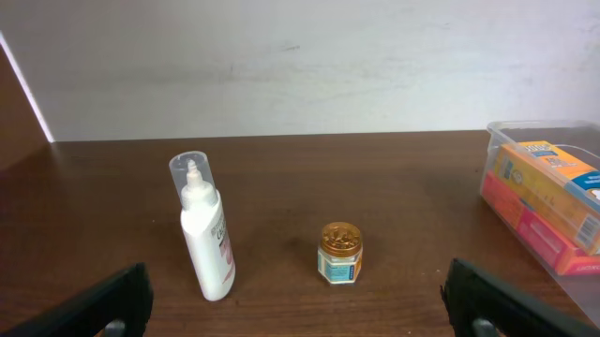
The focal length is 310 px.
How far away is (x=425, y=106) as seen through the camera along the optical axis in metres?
0.594

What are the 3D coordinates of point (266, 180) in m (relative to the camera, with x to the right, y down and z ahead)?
(-0.055, 0.017, 0.477)

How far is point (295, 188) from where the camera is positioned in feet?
1.493

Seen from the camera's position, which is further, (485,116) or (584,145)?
(485,116)

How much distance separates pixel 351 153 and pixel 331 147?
4.3 centimetres

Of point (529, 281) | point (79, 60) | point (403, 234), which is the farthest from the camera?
point (79, 60)

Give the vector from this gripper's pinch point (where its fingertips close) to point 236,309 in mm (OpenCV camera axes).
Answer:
(-59, 97, 186)

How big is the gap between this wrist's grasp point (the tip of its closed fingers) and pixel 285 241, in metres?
0.268

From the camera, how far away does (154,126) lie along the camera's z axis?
0.625 m

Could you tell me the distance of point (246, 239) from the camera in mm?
363

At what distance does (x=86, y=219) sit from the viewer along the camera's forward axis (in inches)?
16.14

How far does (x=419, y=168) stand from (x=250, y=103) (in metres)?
0.334

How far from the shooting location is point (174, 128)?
0.626 metres

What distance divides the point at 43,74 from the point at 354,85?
0.600 metres

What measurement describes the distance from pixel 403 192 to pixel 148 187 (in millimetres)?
386

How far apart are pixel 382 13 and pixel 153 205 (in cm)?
47.7

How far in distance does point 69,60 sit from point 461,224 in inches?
28.17

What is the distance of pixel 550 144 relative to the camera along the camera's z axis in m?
0.356

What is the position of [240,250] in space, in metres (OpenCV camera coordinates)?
(-0.070, 0.093, 0.348)

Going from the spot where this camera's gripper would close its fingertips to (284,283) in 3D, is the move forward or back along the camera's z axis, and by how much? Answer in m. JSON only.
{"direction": "forward", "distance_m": 0.210}

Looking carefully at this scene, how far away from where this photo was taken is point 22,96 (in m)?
0.593

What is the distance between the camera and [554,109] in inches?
23.46

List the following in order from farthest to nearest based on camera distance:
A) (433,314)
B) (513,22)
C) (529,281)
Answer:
(513,22) > (529,281) > (433,314)

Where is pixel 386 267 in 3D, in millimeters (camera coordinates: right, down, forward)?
(89, 103, 318)

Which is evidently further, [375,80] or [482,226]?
[375,80]

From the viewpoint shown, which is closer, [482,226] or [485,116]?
[482,226]

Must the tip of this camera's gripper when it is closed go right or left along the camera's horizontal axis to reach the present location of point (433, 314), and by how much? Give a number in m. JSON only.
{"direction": "right", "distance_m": 0.119}
